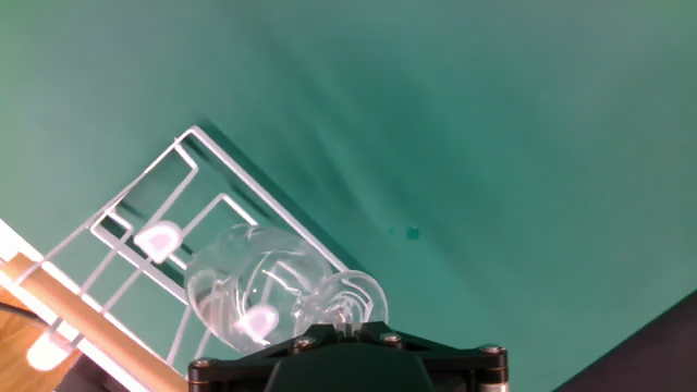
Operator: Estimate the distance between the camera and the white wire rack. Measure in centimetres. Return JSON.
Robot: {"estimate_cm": 44.6}
